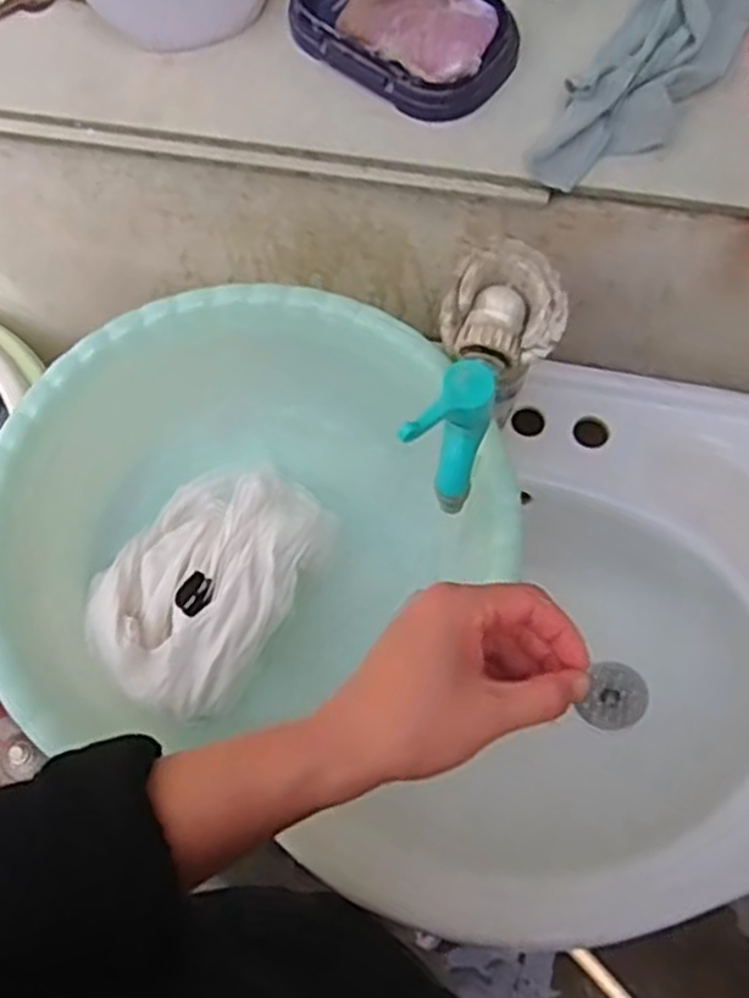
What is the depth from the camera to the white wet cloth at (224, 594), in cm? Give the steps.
Edges: (270, 470), (126, 696)
Physical span across the line of sight ≈ 18.8 cm
Span in the image = √((270 − 126)² + (696 − 470)²) = 268 px
Focal length ≈ 850 px
Depth = focal length × physical span / span in the image = 850 × 18.8 / 268 = 59.6 cm
